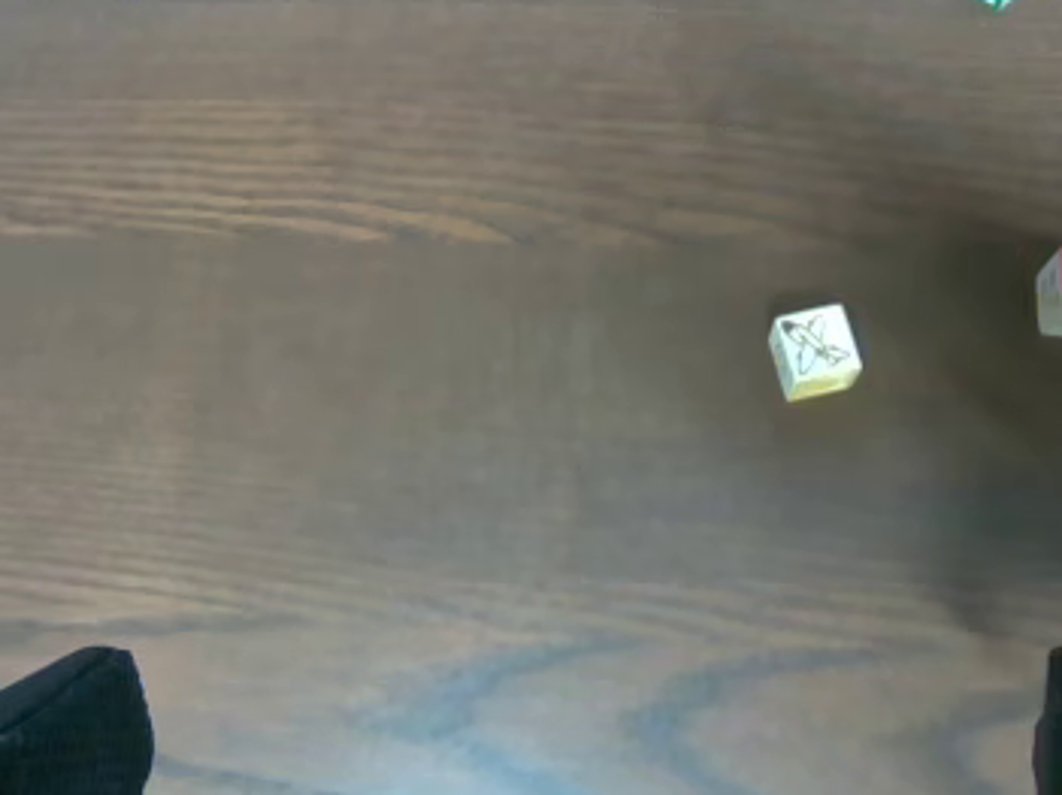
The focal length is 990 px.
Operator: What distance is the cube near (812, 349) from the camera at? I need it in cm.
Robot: 41.7cm from the camera.
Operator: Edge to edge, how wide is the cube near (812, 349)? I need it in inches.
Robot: Roughly 1.3in.
